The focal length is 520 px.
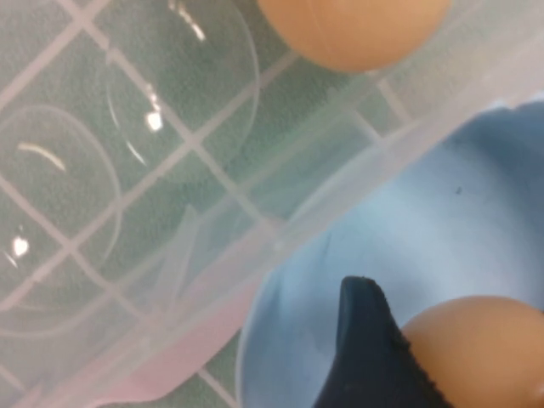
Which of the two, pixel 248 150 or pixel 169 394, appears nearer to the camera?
pixel 248 150

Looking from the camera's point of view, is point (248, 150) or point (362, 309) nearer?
point (362, 309)

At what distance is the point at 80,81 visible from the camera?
0.133 meters

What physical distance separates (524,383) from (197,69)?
10.0 cm

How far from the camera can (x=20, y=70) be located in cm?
13.2

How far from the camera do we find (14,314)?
0.503 ft

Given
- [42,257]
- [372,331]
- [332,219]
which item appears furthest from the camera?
[42,257]

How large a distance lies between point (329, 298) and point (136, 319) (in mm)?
59

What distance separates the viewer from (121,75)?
132 millimetres

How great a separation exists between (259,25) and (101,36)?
39 mm

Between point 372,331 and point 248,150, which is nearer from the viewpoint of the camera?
point 372,331

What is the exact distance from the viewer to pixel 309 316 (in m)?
0.134

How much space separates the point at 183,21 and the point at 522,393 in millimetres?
110

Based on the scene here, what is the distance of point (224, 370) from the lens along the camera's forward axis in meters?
0.159

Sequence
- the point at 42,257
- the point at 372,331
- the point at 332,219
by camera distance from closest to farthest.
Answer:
the point at 372,331
the point at 332,219
the point at 42,257

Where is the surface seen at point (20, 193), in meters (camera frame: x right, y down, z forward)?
(-0.069, -0.004, 0.142)

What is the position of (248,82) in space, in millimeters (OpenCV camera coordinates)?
(-6, -32, 131)

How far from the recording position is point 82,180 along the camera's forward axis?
14.1 cm

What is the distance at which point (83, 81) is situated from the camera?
13.3cm

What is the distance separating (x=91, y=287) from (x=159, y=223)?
0.029 metres

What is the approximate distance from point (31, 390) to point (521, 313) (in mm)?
141

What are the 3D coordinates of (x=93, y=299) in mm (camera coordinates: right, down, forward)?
(-52, 26, 151)

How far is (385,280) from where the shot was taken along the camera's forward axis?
0.425 ft
